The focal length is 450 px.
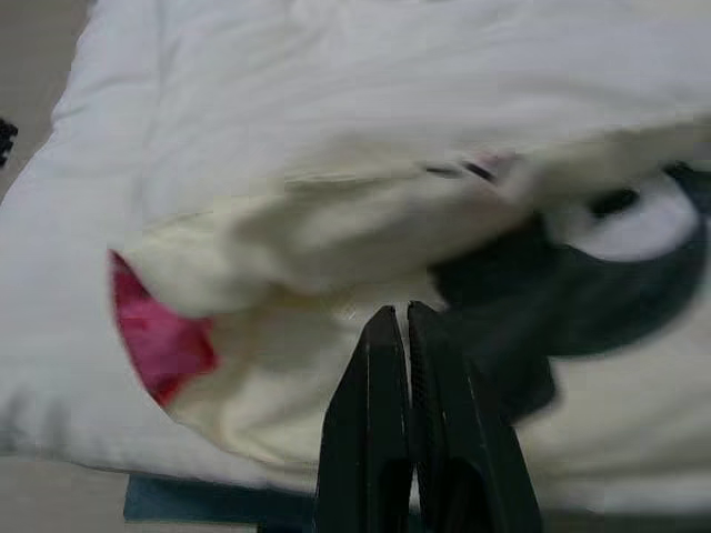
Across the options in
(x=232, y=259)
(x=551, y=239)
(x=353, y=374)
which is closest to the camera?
(x=353, y=374)

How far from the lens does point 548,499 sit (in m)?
0.17

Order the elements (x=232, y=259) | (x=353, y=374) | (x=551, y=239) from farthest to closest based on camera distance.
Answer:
(x=551, y=239), (x=232, y=259), (x=353, y=374)

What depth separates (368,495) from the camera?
2.49 inches

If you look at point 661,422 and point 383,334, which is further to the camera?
point 661,422

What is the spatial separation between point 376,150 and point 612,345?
12.1 centimetres

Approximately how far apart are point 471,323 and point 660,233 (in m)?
0.08

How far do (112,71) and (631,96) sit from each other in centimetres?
38.0

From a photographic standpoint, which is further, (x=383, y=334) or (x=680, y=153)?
(x=680, y=153)

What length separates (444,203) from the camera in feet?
0.51

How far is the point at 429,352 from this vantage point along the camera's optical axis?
84 mm

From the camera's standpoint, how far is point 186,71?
299mm

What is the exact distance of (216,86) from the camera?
27.5 centimetres

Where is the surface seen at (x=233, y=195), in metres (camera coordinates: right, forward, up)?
(-0.041, 0.157, 0.022)

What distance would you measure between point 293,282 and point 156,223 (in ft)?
0.17

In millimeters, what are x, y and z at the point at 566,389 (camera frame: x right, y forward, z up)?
(84, 175, -51)

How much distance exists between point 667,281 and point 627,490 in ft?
0.27

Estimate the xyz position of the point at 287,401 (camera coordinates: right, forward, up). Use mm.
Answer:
(-27, 189, -59)

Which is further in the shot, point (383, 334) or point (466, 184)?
point (466, 184)

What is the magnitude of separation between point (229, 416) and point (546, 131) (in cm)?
16.9

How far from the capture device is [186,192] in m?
0.16

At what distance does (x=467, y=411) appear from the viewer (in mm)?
73

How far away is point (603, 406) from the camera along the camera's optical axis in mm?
171
